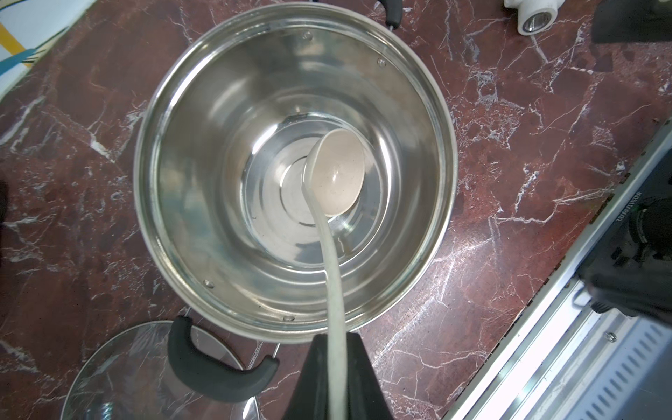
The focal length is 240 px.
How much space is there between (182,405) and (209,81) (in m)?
0.347

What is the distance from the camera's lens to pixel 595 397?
26.7 centimetres

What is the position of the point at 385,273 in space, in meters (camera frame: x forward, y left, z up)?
(0.209, -0.045, -0.053)

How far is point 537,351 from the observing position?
277 millimetres

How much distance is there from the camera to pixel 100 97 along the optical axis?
0.329 m

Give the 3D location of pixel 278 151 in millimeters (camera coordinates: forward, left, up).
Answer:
(306, 74, 70)

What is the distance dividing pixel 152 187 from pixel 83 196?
0.724 ft

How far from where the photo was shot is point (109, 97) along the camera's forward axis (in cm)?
32.9

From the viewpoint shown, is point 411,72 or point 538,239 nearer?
point 411,72

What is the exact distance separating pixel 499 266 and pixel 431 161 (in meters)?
0.178

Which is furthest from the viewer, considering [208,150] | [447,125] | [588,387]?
[588,387]

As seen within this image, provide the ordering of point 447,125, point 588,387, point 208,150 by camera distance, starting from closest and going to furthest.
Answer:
point 447,125, point 208,150, point 588,387

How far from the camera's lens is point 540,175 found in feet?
0.979

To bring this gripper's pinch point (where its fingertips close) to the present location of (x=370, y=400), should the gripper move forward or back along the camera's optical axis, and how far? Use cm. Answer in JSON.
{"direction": "back", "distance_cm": 3.3}

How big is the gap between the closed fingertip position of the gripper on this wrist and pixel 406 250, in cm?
12.9

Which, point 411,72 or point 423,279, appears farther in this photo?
point 423,279

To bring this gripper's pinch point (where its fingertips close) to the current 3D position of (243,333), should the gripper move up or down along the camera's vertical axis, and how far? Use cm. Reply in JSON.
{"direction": "down", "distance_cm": 3.5}

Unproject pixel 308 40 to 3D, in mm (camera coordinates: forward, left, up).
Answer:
(219, 25, 147)

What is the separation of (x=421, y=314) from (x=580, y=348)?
18.4cm

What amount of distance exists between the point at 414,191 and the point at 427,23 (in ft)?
0.810

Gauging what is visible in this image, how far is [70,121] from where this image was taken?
32.7 cm

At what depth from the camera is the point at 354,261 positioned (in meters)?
0.276

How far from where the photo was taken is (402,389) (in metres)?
0.280

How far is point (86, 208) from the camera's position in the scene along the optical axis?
0.314m

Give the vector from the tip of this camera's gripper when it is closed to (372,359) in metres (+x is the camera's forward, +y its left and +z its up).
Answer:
(0.189, -0.044, -0.119)

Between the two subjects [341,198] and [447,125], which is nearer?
[447,125]

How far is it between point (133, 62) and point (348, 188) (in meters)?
0.353
